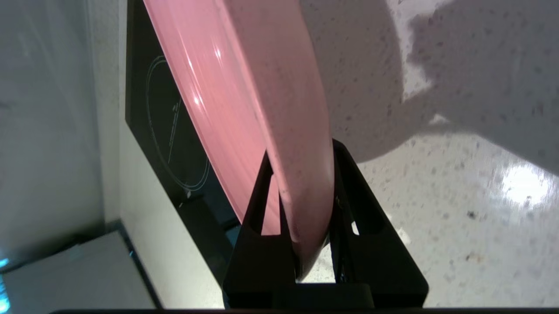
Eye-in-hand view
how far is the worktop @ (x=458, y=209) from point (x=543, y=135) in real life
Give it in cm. 5.8
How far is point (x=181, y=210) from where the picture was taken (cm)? 50.3
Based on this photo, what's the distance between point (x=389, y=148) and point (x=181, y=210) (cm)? 41.0
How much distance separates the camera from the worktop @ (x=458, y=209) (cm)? 16.8
